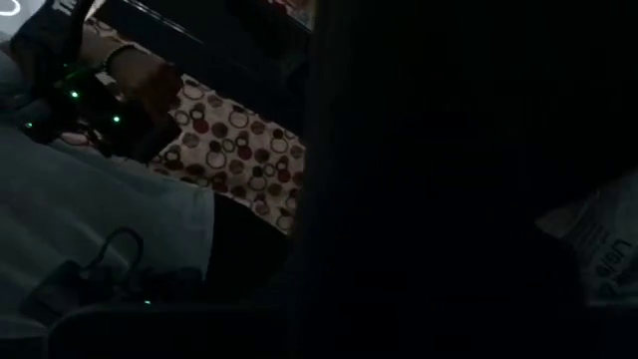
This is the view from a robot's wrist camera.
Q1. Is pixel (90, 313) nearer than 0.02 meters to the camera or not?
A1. no

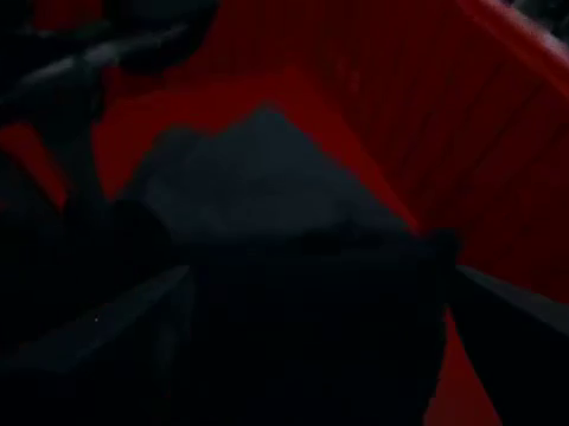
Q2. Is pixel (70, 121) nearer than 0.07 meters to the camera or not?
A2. no

